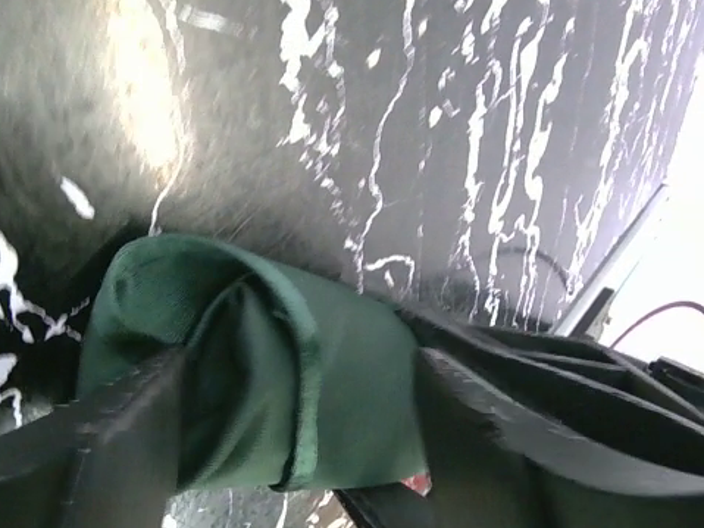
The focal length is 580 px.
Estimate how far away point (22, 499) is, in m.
0.062
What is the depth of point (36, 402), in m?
0.128
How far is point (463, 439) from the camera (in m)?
0.106
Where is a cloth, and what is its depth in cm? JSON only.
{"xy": [296, 402], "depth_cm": 15.1}
